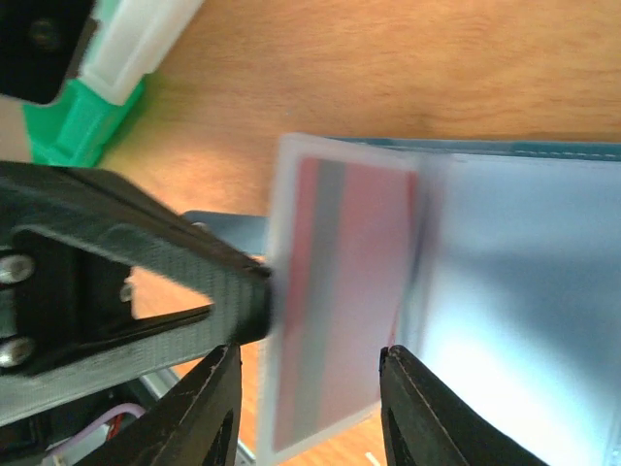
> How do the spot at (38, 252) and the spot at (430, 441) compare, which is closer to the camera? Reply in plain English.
the spot at (430, 441)
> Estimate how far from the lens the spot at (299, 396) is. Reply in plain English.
About 0.108 metres.
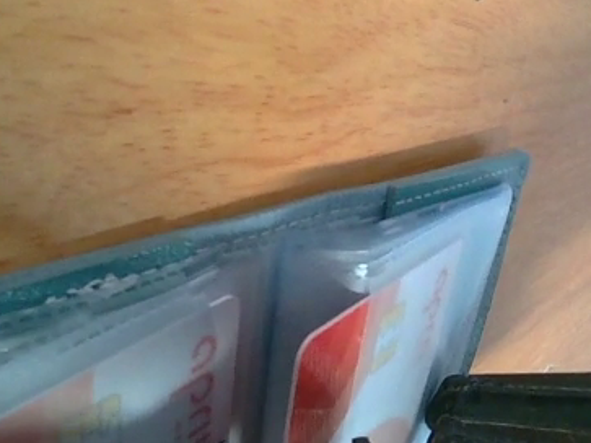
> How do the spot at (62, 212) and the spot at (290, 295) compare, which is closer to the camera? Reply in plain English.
the spot at (62, 212)
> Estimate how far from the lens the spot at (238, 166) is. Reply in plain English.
About 0.086 metres.
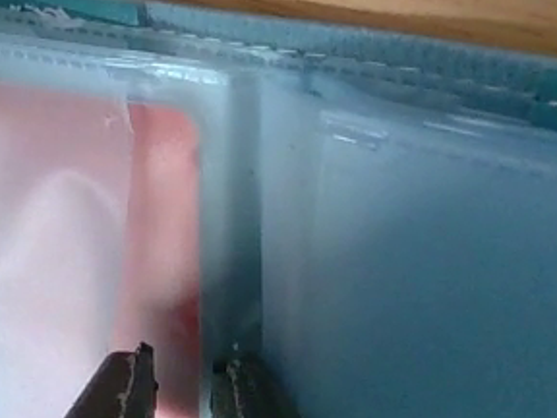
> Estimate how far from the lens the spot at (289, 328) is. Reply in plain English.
About 0.087 metres.
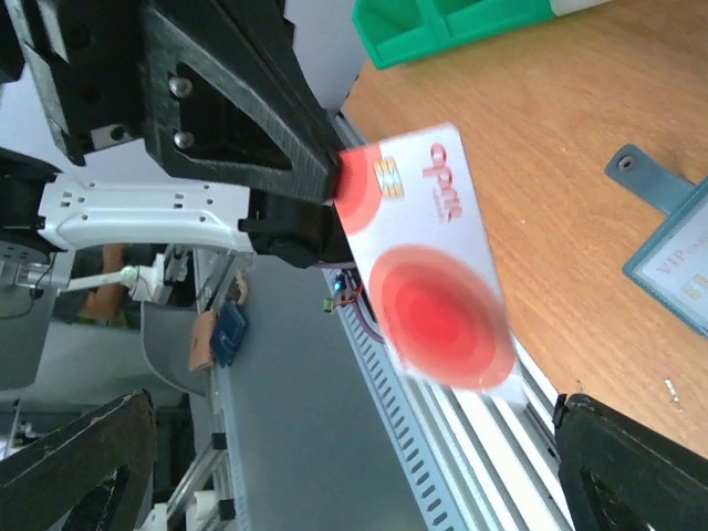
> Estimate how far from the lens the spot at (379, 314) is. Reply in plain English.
About 0.152 metres.
